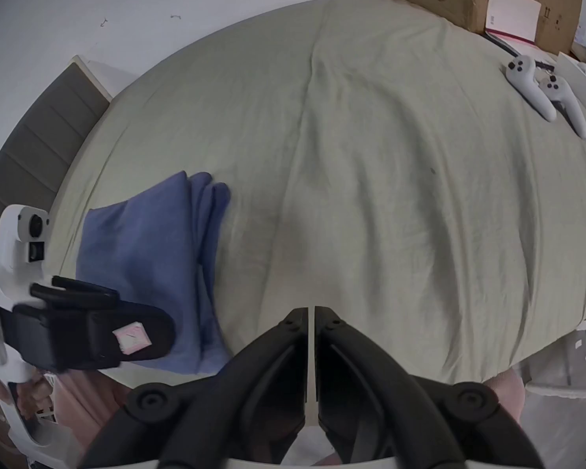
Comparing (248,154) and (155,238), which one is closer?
(155,238)

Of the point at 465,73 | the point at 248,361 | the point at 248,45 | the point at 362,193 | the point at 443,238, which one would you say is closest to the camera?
the point at 248,361

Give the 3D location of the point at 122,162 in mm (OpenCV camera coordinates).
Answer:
(-351, -139, 358)

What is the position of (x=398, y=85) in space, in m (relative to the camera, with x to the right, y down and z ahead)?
(0.135, -0.192, 0.225)

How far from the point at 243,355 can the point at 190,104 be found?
0.442m

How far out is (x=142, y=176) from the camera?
303 millimetres

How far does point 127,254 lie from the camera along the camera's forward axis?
0.607 feet

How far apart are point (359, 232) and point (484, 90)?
0.948 ft

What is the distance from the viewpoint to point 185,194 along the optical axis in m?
0.196

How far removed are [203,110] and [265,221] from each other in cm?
26.6

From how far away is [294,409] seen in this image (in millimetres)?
75

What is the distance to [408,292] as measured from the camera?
144 mm

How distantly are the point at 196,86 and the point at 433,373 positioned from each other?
58.6cm

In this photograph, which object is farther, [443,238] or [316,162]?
[316,162]

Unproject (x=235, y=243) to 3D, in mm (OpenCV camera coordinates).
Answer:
(-53, 8, 200)

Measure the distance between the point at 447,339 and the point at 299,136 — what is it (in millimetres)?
237

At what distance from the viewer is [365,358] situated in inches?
2.56

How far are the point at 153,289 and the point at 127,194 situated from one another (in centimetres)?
22.3

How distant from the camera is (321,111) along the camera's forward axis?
0.775 feet

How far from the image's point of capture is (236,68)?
36.6 cm

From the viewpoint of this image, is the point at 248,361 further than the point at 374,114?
No

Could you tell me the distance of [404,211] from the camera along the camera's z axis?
16.6cm

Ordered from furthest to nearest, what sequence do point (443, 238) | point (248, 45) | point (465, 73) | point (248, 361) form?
point (248, 45)
point (465, 73)
point (443, 238)
point (248, 361)
